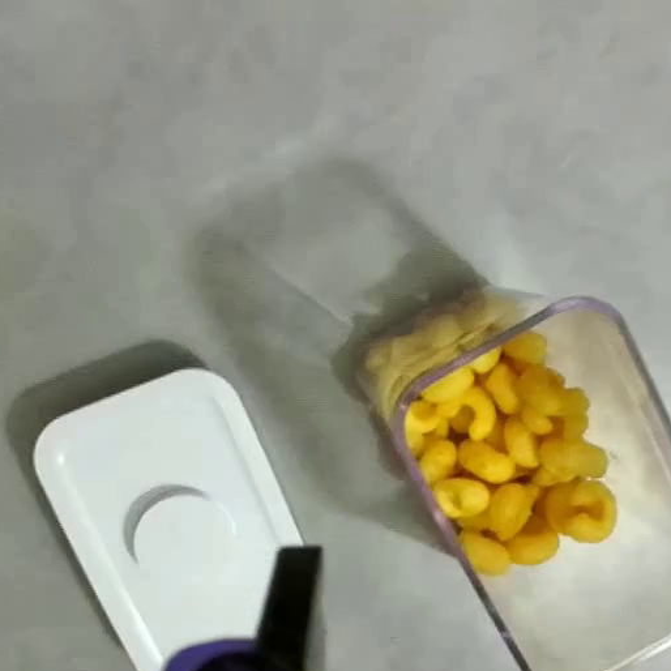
Input: Where would you grab the lid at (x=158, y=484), its left or right side, to pull it in toward the middle of the image?
[a] right [b] left
Output: a
Input: To centre the lid in the frame, would a right or left pan of the camera help?
[a] right [b] left
Output: b
